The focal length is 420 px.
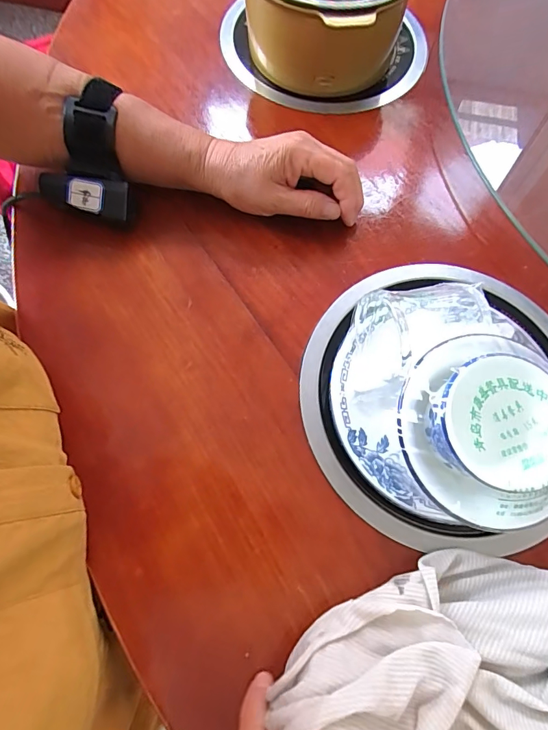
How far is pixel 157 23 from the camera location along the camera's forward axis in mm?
428

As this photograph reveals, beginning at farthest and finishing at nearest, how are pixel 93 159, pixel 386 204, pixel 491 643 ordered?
pixel 386 204
pixel 93 159
pixel 491 643

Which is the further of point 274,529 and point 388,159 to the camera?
point 388,159

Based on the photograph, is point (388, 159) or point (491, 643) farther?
point (388, 159)

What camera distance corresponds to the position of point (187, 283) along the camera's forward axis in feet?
1.10

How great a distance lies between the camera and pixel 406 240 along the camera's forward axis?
1.146 ft

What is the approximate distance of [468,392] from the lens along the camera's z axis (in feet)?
0.73

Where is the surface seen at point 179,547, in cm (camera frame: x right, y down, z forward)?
(-5.8, 11.5, 27.4)

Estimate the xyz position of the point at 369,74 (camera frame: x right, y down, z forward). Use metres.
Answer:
(0.094, -0.279, 0.386)

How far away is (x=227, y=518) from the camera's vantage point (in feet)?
0.92

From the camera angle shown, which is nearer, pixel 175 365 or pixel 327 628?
pixel 327 628

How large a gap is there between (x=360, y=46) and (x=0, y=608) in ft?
1.50

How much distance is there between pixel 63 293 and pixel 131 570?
0.691 ft

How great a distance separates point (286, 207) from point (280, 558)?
25.3 cm

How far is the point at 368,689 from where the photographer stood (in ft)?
0.67

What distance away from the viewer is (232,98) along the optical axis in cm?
40.8

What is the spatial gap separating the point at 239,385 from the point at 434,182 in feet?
0.85

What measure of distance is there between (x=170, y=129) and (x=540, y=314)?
0.32 m

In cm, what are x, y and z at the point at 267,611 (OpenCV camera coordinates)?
(-0.2, 15.0, 26.0)

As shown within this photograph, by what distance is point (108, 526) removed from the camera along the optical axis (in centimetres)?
28.2

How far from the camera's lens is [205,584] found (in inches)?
10.51

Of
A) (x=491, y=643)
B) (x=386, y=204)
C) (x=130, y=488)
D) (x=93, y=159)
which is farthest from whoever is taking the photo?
(x=386, y=204)

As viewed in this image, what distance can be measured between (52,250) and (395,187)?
0.992 feet
